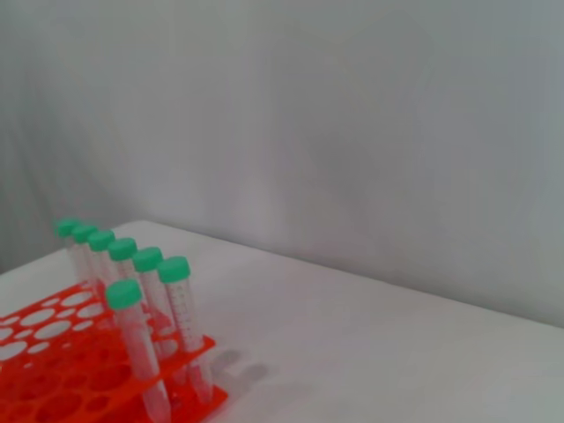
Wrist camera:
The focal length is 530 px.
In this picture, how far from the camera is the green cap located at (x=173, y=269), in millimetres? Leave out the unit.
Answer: 349
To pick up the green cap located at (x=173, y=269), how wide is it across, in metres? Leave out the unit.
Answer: 0.020
